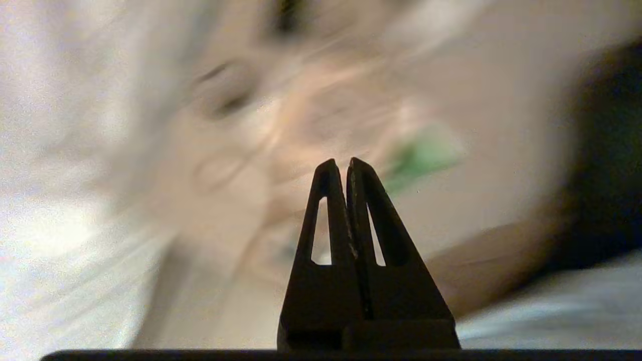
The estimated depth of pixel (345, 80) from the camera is 0.37 m.
